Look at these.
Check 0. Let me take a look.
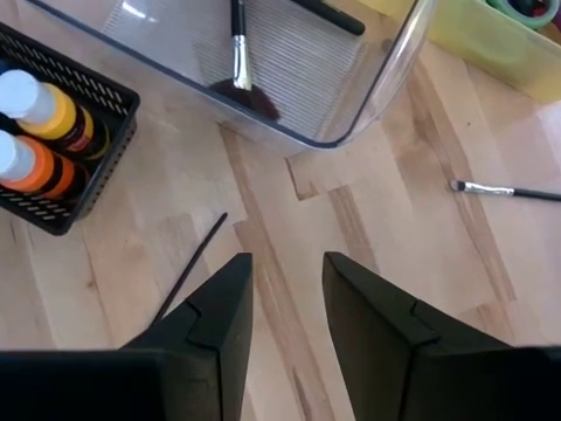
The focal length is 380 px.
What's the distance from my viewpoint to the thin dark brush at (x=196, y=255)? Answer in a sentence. I'd estimate 305 millimetres.
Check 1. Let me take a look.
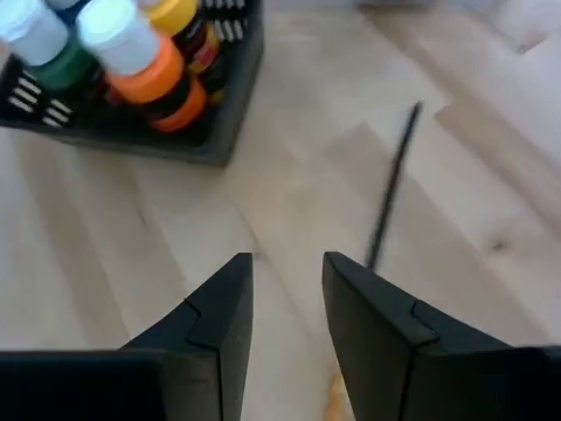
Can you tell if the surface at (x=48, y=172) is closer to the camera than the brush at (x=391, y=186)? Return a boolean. False
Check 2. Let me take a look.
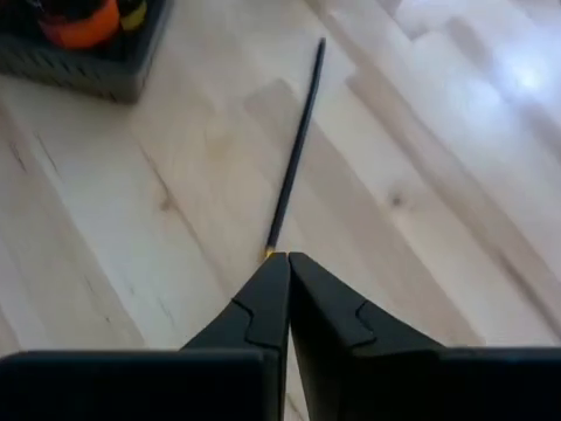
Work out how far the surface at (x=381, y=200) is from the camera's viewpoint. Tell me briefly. About 208 millimetres from the camera.
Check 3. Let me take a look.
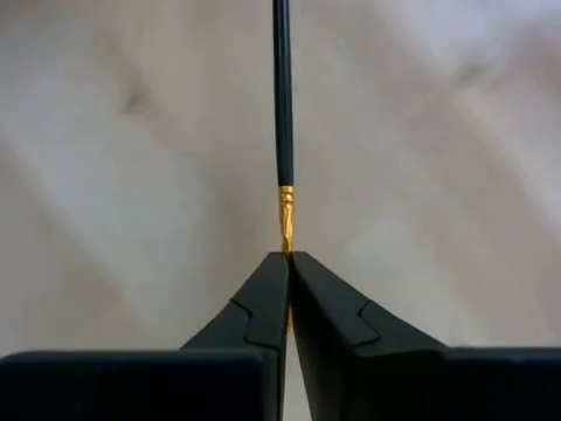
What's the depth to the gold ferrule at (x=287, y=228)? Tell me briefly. 117 millimetres, roughly.
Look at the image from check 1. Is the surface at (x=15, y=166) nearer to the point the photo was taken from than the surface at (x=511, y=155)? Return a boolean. False
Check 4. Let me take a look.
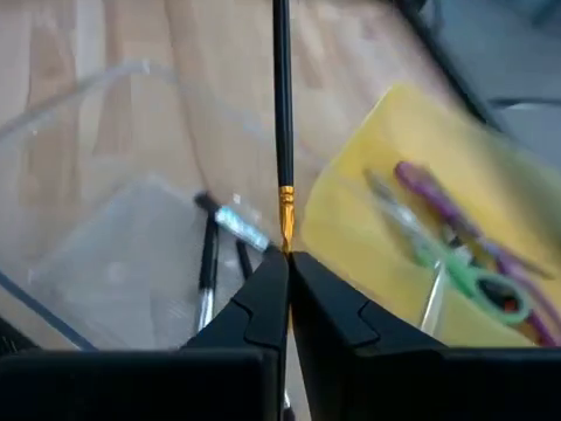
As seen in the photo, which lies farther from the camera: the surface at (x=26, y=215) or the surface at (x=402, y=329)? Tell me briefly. Looks like the surface at (x=26, y=215).
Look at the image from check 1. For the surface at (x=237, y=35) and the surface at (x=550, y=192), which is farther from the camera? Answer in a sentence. The surface at (x=237, y=35) is more distant.
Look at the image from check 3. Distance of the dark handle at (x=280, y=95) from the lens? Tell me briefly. Maybe 128 millimetres.
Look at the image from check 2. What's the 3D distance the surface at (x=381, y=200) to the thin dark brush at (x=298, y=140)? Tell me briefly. Estimated: 55 millimetres.
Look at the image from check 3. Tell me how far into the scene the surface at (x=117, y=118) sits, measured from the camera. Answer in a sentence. It's 124 millimetres away.
